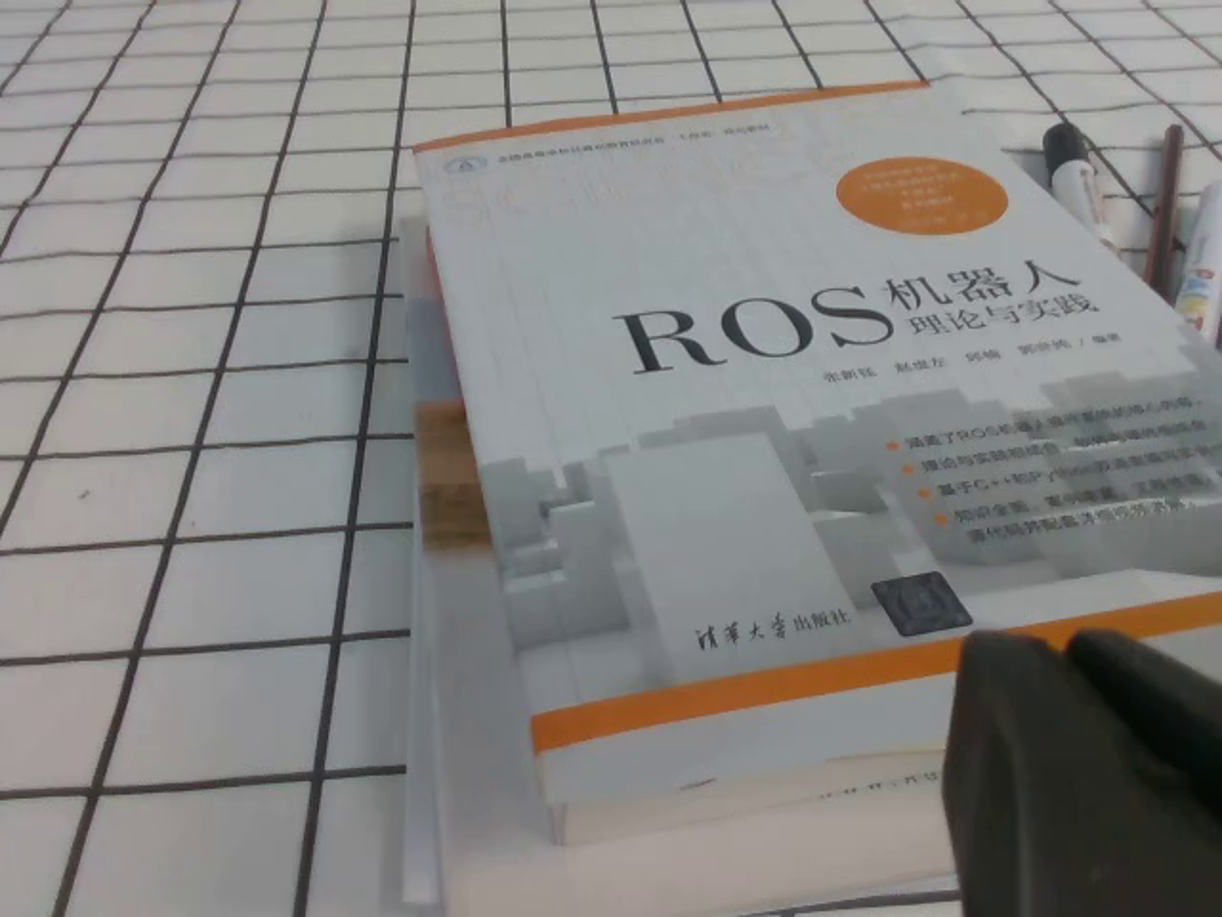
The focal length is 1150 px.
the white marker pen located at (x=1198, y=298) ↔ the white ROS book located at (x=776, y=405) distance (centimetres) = 17.0
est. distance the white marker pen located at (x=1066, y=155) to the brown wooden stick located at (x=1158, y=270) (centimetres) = 7.2
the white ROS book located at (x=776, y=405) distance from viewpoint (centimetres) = 27.9
